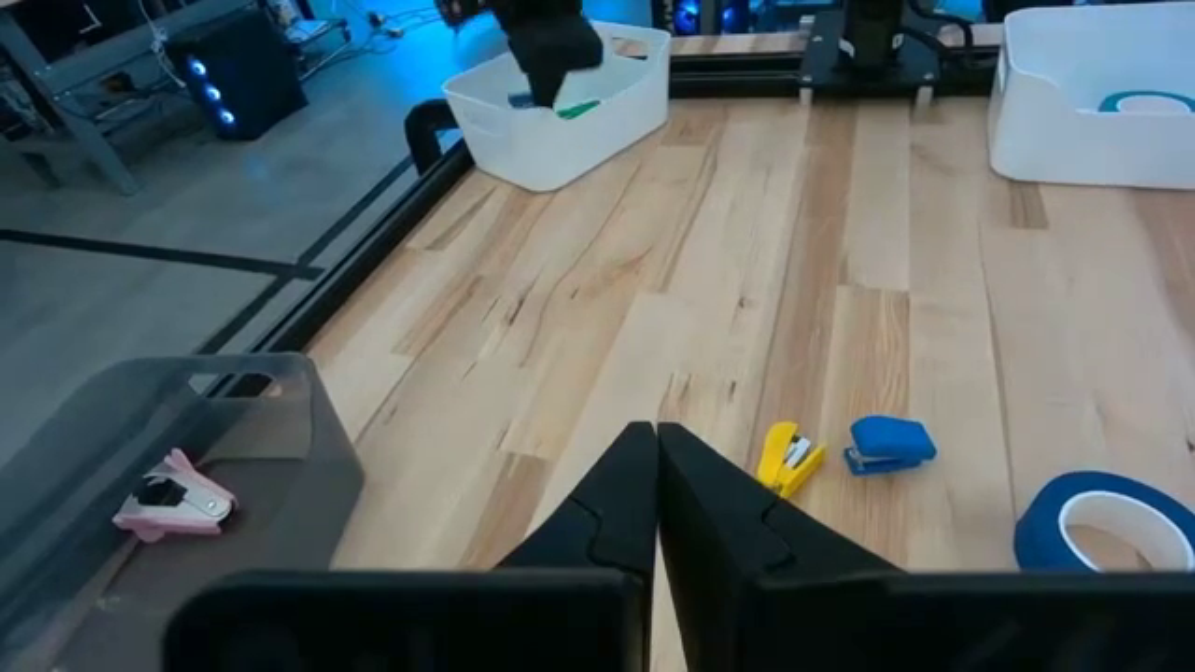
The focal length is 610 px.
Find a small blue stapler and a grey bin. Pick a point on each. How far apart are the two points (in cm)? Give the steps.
Small blue stapler: at (893, 445), depth ≈ 28.7 cm
Grey bin: at (94, 587), depth ≈ 31.2 cm
Gap across the image ≈ 41.1 cm
Depth gap = 31.2 − 28.7 = 2.5 cm
Straight-line distance = √(gap across the image² + depth gap²) = √(41.1² + 2.5²) = 41.2 cm
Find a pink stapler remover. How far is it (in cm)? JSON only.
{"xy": [180, 504], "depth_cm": 32.7}
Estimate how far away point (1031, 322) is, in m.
0.356
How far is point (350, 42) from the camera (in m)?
3.834
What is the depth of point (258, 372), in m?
0.321
